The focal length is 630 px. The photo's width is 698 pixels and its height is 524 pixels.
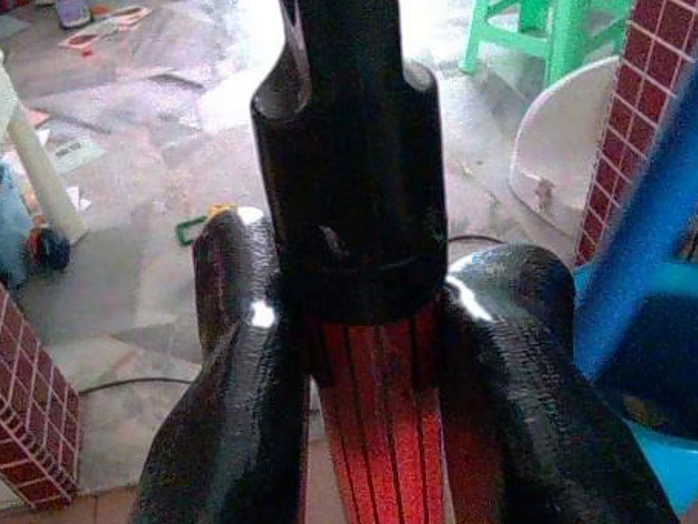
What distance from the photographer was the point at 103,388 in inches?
38.89

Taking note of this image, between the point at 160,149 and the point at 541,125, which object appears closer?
the point at 541,125

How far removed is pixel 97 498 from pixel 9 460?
14.1 cm

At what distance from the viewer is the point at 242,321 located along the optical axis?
7.7cm

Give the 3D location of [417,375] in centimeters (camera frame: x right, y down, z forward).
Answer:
(1.0, 1.6, 8.9)

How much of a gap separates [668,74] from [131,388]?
2.856 ft

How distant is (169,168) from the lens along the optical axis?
1.413m

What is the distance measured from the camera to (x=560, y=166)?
3.910 ft

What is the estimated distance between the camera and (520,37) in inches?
57.87

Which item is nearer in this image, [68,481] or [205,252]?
[205,252]

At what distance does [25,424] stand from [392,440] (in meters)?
0.796

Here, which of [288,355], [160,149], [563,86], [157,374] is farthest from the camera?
[160,149]

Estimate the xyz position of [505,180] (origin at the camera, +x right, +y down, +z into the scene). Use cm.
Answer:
(31.5, -16.5, 127.6)

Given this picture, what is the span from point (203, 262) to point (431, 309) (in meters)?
0.035

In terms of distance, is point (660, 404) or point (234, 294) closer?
point (234, 294)

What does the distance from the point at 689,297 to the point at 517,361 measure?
2.630 feet

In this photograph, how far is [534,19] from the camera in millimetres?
1674

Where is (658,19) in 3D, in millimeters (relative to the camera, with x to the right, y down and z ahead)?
(366, -288, 749)

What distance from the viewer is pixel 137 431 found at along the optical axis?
928mm

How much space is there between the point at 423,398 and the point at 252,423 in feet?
0.116

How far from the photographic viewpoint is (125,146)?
1501mm

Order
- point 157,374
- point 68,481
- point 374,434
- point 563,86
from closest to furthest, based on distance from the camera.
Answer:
1. point 374,434
2. point 68,481
3. point 157,374
4. point 563,86

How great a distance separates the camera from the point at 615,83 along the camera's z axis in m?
0.851
